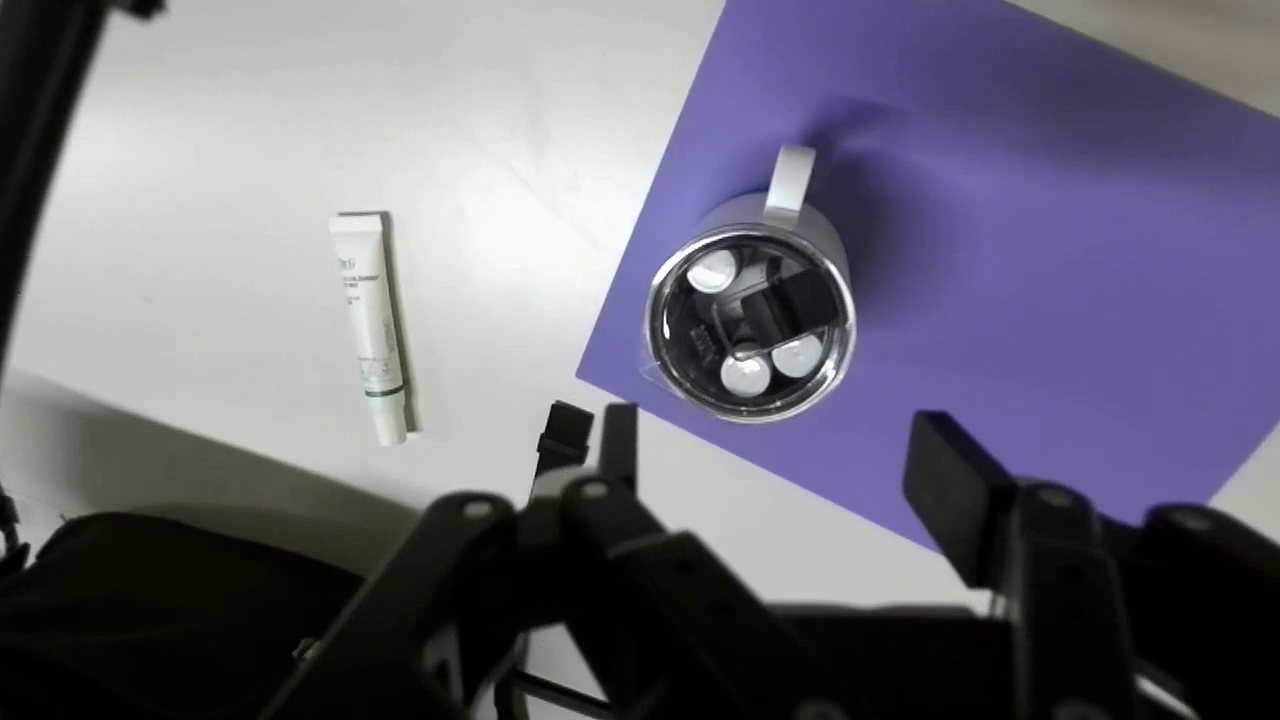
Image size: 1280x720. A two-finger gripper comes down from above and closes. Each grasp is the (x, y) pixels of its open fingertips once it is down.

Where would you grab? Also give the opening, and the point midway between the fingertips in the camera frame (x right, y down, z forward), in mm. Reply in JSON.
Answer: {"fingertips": [[665, 235], [868, 287]], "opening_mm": 90, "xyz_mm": [52, -45, 318]}

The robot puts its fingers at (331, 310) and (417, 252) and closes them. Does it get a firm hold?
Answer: Yes

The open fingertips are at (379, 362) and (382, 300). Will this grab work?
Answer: No

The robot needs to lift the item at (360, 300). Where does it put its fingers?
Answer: [[344, 312], [418, 364]]

